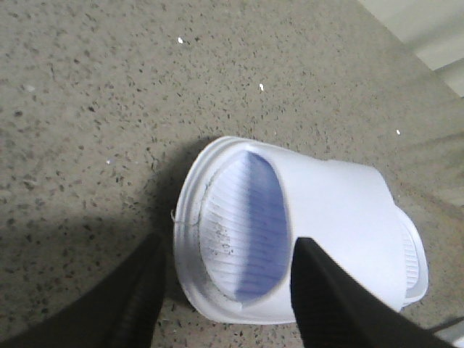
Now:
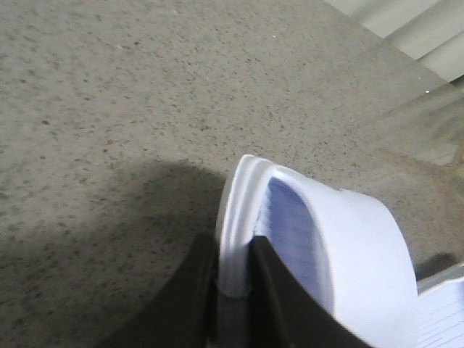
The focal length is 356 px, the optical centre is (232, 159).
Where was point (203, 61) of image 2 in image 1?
[259, 68]
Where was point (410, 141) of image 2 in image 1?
[449, 182]
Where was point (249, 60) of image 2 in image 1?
[303, 73]
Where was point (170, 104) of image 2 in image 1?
[221, 108]
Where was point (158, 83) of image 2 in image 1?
[213, 84]
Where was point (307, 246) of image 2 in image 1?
moved
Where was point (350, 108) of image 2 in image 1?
[395, 138]
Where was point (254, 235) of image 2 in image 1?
moved
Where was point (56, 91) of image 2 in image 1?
[112, 78]
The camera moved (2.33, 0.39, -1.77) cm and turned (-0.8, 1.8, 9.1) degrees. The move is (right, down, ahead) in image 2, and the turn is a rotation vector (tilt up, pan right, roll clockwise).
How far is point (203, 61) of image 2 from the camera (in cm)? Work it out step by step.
Match in image 1: (259, 68)
Lens distortion: small
Without the rotation = (259, 68) rotated by (0.8, -1.8, -9.1) degrees = (233, 61)
Shift in x = 233 - 203 = 30 px
Pixels from centre = 233 - 232 = 1 px
Depth = (focal length · move right - pixels from centre · move ahead) / shift = (356 · 2.33 - 1 · (-1.77)) / 30 = (829.48 - (-1.77)) / 30 = 831.25 / 30 = 27.7 cm
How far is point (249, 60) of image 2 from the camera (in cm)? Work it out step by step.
Match in image 1: (303, 73)
Lens distortion: small
Without the rotation = (303, 73) rotated by (0.8, -1.8, -9.1) degrees = (277, 59)
Shift in x = 277 - 249 = 28 px
Pixels from centre = 277 - 232 = 45 px
Depth = (focal length · move right - pixels from centre · move ahead) / shift = (356 · 2.33 - 45 · (-1.77)) / 28 = (829.48 - (-79.65)) / 28 = 909.13 / 28 = 32.5 cm
